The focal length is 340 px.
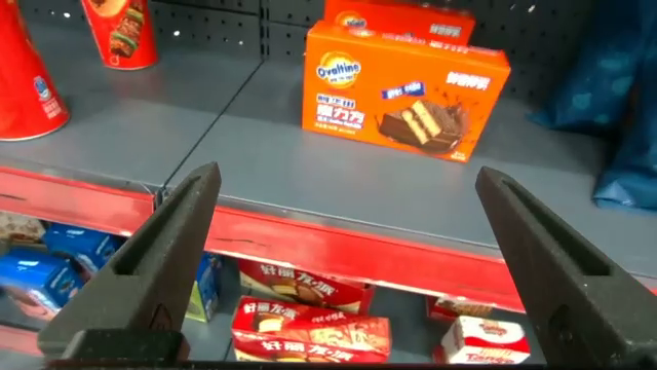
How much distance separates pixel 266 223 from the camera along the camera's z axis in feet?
0.87

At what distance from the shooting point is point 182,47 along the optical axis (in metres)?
0.50

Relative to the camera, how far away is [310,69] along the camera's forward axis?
312 mm

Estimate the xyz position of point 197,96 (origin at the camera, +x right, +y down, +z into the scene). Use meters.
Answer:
(-0.153, -0.104, 0.397)

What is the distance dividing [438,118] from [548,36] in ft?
0.83

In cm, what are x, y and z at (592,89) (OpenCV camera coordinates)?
(28.5, -10.1, 36.0)

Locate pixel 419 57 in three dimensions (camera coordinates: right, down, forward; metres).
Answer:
(0.077, -0.106, 0.281)

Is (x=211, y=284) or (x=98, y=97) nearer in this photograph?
(x=98, y=97)

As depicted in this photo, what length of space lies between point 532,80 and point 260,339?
0.53 meters

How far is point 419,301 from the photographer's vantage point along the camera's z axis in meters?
0.66

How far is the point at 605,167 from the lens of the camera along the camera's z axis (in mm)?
353

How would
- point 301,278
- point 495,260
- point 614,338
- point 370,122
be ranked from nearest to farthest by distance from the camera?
point 614,338
point 495,260
point 370,122
point 301,278

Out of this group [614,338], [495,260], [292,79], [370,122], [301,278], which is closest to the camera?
[614,338]

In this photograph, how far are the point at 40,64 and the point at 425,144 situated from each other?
0.36m

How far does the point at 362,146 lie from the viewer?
343 mm

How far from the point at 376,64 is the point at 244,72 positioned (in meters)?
0.23

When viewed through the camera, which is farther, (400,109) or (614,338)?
(400,109)

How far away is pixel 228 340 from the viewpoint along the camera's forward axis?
578mm

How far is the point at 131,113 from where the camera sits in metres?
0.36

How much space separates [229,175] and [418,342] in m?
0.49

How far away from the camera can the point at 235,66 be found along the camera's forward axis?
468 mm

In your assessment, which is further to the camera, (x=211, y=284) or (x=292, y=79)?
(x=211, y=284)

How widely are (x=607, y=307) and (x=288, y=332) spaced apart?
0.48 meters
